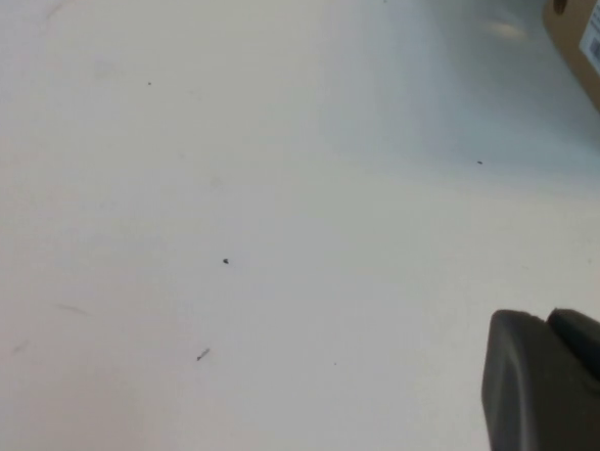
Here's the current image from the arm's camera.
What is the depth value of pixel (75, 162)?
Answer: 31.8 centimetres
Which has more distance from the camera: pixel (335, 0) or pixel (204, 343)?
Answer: Pixel (335, 0)
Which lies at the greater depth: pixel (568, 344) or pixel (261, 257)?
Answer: Pixel (261, 257)
